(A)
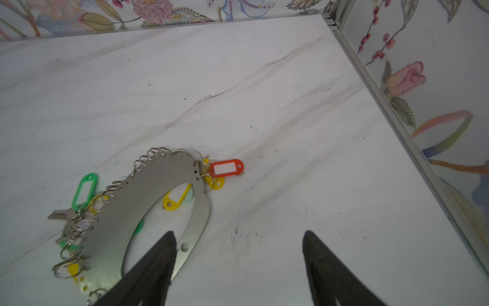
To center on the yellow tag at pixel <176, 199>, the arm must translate left.
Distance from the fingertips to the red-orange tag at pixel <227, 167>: 0.151 metres.
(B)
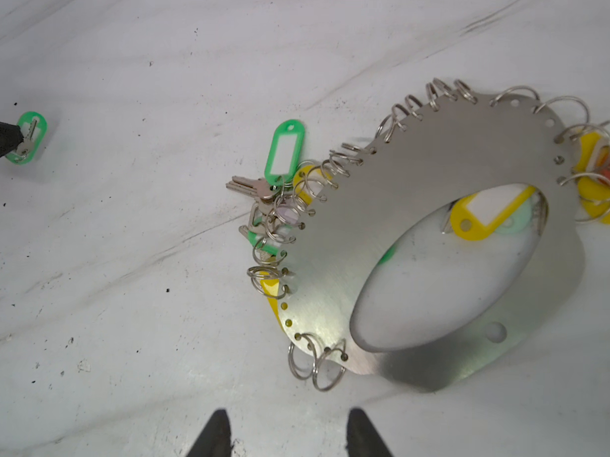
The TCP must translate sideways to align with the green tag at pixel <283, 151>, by 0.002 metres right.
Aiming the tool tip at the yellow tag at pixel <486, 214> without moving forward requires 0.108 metres right and 0.021 metres up.
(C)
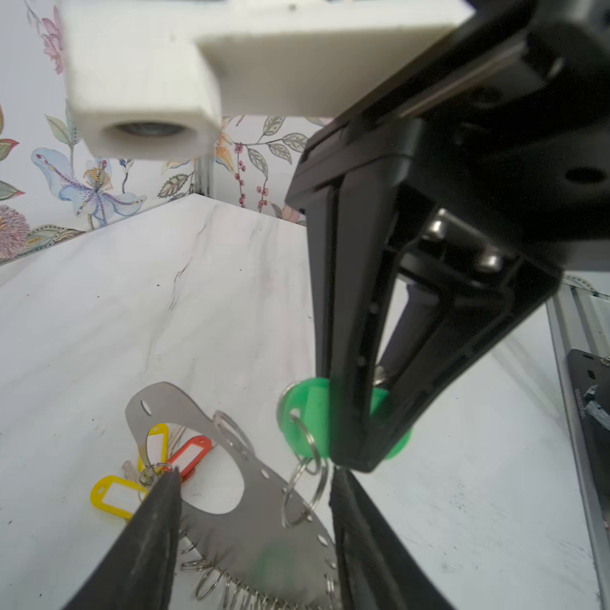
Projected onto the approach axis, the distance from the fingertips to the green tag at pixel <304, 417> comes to 0.014 metres.
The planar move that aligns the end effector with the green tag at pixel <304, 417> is 0.015 metres right and 0.012 metres up.
